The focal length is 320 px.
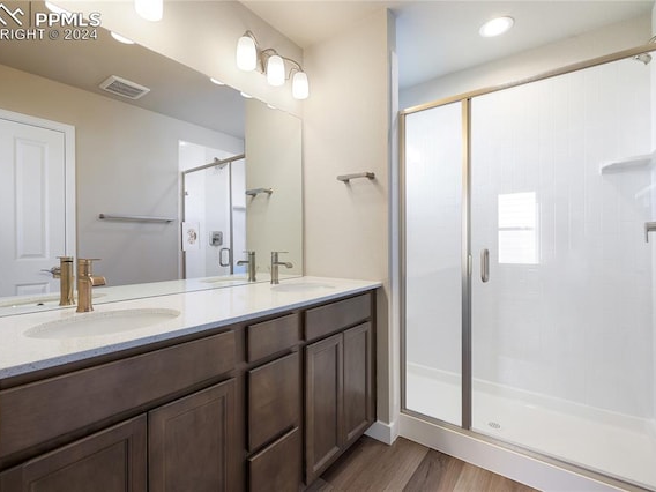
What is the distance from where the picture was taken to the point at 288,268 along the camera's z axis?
215cm

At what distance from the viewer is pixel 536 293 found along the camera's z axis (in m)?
2.22

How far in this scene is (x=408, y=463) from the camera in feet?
5.46

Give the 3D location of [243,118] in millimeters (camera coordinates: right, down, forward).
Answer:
(-486, -728, 1829)

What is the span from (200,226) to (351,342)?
0.97 meters

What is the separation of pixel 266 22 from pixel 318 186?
3.36 feet

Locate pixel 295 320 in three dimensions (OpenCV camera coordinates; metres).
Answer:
(-0.14, 0.31, 1.31)

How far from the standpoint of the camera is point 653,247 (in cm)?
178

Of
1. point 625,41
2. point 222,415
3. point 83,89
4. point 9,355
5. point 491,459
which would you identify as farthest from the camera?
point 625,41

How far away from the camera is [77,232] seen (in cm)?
122

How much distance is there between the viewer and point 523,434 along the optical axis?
72.4 inches

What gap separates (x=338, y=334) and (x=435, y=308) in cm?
124

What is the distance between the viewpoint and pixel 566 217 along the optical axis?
2.08m

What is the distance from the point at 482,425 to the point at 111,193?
2265mm

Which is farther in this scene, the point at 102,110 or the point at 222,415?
the point at 102,110

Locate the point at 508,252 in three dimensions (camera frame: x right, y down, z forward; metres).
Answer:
(1.27, 0.05, 2.27)

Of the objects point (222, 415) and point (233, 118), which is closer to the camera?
point (222, 415)

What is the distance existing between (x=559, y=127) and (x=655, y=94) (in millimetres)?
439

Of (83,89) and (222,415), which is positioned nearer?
(222,415)

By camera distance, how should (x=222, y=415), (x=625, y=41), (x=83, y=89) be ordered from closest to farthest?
1. (x=222, y=415)
2. (x=83, y=89)
3. (x=625, y=41)

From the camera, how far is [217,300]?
1.33m

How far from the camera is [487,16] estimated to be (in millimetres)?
1878

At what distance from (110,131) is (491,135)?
2281 millimetres
